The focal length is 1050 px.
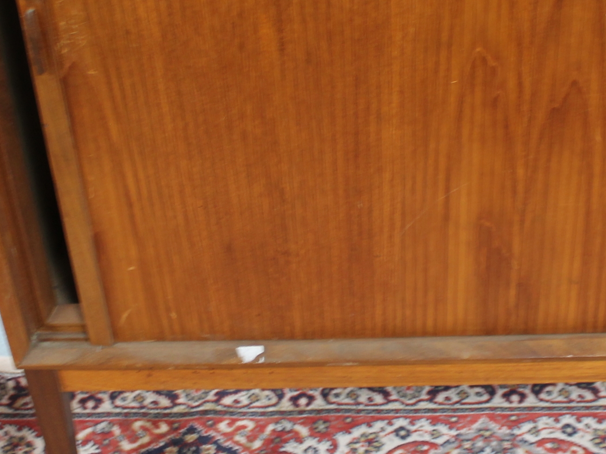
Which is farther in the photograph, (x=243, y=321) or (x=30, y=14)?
(x=243, y=321)

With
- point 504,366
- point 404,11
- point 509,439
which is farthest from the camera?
point 509,439

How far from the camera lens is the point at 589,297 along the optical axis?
1.06 m

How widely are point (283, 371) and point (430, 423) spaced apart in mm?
520

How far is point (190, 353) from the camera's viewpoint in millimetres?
1115

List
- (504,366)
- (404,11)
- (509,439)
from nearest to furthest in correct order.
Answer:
(404,11) → (504,366) → (509,439)

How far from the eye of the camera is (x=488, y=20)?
89 cm

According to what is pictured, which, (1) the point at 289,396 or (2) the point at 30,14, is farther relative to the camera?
(1) the point at 289,396

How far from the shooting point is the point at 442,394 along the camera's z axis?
1.63 metres

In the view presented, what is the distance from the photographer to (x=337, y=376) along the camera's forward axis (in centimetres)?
113

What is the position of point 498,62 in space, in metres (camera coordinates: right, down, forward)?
(0.17, -0.15, 0.92)

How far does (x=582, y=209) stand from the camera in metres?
1.00

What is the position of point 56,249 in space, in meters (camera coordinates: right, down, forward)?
(-0.26, 0.02, 1.14)

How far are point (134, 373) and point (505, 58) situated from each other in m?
0.52

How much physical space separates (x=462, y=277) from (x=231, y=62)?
32 centimetres

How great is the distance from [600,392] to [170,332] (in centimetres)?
78

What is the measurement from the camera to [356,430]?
158 cm

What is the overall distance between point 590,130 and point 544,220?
0.35ft

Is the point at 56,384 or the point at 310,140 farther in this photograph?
the point at 56,384

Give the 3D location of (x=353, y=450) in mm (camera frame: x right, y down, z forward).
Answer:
(74, 324, 1546)

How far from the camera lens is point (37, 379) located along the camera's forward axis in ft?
3.84

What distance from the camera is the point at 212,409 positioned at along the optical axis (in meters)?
1.65

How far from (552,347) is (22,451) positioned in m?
0.86
